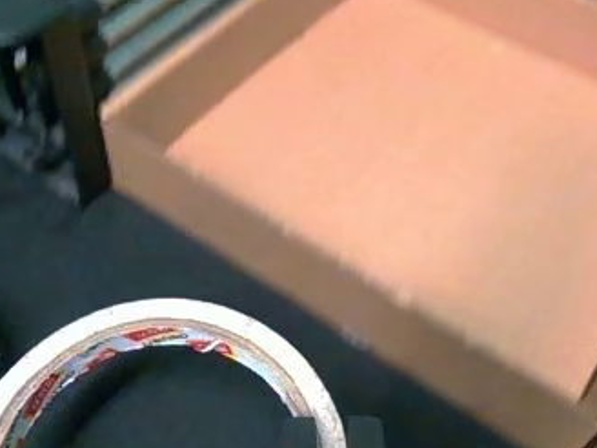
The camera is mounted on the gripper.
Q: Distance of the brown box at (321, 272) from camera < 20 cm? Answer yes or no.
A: No.
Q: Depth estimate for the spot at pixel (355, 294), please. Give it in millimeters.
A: 231 mm.
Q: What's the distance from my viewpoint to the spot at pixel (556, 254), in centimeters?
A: 28 cm.
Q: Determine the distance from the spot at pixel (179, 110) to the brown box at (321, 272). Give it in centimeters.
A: 10 cm.
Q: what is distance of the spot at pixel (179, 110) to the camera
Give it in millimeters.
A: 295 mm.
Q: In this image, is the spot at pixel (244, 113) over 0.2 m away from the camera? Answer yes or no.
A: Yes.
